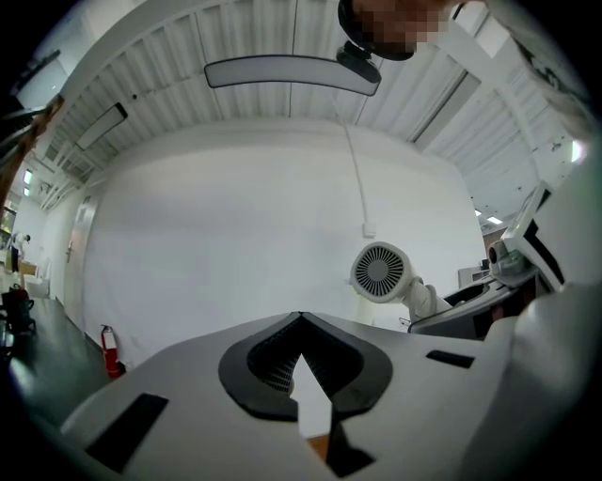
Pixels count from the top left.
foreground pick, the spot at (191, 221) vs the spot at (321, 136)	spot at (191, 221)
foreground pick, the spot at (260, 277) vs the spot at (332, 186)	spot at (260, 277)
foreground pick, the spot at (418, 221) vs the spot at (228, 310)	spot at (228, 310)
